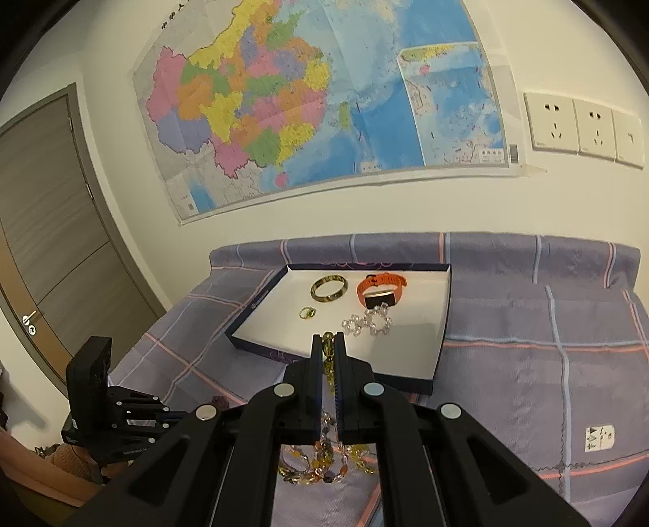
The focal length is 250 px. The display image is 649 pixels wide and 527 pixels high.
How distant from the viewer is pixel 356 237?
1.504ft

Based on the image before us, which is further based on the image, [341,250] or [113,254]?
[113,254]

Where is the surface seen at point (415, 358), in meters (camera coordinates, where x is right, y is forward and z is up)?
(0.101, 0.257, -0.088)

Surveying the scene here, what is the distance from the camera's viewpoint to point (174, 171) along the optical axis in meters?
0.61

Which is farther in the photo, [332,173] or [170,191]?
[170,191]

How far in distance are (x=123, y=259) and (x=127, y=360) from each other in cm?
105.8

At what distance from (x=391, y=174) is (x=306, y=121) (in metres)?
0.18

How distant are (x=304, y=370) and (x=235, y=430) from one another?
0.119 ft

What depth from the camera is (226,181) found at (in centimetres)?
53.9

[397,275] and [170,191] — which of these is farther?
[170,191]

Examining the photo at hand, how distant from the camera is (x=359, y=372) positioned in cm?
9.0

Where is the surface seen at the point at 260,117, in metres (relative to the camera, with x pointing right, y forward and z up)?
(-0.127, 0.395, 0.317)

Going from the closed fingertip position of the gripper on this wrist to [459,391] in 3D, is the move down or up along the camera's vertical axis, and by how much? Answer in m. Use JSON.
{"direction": "down", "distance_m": 0.074}

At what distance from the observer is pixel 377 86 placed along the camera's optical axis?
0.923ft

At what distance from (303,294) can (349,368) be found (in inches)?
13.20

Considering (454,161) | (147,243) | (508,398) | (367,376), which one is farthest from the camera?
(147,243)

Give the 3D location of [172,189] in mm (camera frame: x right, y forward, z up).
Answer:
(-504, 668, 302)

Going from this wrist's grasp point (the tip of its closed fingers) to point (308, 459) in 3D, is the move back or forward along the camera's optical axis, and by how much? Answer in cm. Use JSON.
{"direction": "forward", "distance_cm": 6.7}

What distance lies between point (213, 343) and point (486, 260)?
0.47 meters

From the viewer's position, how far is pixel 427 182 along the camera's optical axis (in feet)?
1.14

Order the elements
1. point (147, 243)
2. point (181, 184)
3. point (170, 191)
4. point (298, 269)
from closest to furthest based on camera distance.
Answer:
1. point (298, 269)
2. point (181, 184)
3. point (170, 191)
4. point (147, 243)

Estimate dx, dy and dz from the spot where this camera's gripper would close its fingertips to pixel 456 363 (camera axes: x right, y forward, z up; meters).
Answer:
(0.141, 0.103, -0.053)

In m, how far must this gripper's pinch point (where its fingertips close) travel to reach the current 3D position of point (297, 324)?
0.24

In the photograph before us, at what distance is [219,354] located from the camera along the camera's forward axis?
360mm

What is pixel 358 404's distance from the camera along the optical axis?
0.07 m

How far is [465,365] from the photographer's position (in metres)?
0.23

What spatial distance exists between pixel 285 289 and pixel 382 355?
23.9 centimetres
